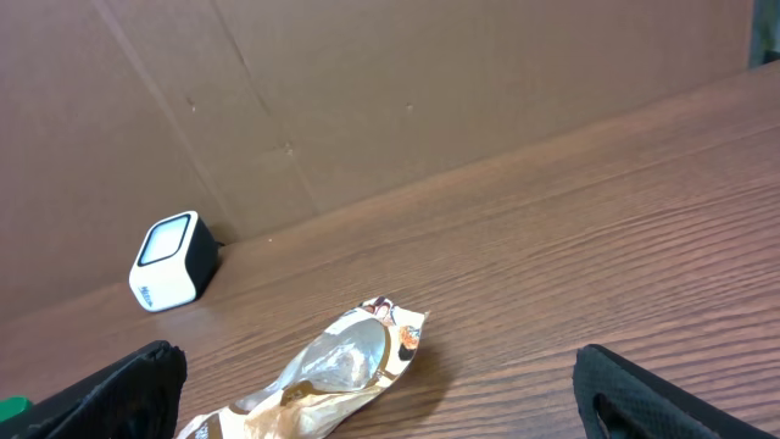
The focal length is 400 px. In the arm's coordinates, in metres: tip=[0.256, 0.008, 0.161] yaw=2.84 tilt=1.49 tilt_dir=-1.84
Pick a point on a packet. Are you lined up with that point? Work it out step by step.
Packet: pixel (354, 361)
Spot straight below the gripper: below the image
Offset right in the image: about -0.071 m
Offset up in the image: about 0.123 m
Image right, in the arm's axes = (cos(yaw), sin(yaw)) = (cos(2.84), sin(2.84)) = (-0.955, 0.297)
Image up, in the arm's axes = (-sin(yaw), cos(yaw)) = (-0.297, -0.955)
Move = offset right * image right + offset up * image up = -0.071 * (-0.955, 0.297) + 0.123 * (-0.297, -0.955) = (0.031, -0.139) m
New position = tip + move = (0.256, 0.008) + (0.031, -0.139) = (0.287, -0.131) m
Distance to move = sqrt(0.031^2 + (-0.139)^2) = 0.142 m
Lined up (within 0.02 m)? 0.142 >= 0.02, so no
